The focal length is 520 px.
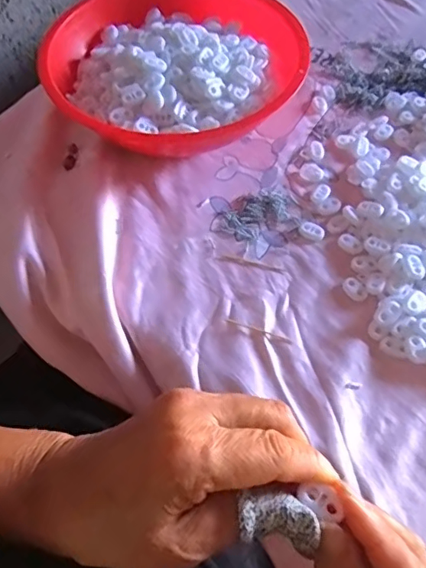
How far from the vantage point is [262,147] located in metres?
0.52

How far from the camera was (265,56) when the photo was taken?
491 mm

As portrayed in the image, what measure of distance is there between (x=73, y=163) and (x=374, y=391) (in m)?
0.34

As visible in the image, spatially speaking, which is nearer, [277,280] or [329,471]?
[329,471]

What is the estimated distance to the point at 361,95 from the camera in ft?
1.81

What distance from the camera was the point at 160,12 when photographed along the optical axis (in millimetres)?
549

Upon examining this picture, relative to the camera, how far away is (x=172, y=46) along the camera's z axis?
1.582 ft

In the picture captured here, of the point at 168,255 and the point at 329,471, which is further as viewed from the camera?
the point at 168,255

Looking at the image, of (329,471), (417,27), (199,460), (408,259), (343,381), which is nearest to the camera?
(199,460)

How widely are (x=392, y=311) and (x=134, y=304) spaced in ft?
0.68

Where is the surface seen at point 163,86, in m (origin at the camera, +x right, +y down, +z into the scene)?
(-0.045, -0.178, 0.457)

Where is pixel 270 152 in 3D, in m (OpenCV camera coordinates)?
(0.057, -0.132, 0.514)

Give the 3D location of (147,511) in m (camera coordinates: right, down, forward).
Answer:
(-0.028, 0.095, 0.222)

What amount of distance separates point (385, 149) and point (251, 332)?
243 millimetres

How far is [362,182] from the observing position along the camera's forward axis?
1.571 ft

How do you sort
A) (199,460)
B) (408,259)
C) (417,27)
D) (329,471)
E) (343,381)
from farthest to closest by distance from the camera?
(417,27)
(408,259)
(343,381)
(329,471)
(199,460)

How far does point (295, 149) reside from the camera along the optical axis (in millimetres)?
513

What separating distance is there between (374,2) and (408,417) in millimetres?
521

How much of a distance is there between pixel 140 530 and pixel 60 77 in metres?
0.42

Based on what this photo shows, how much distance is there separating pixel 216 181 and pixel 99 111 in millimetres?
125

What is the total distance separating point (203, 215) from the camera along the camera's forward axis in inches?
18.54

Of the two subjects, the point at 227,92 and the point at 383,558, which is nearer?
the point at 383,558

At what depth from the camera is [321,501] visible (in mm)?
244
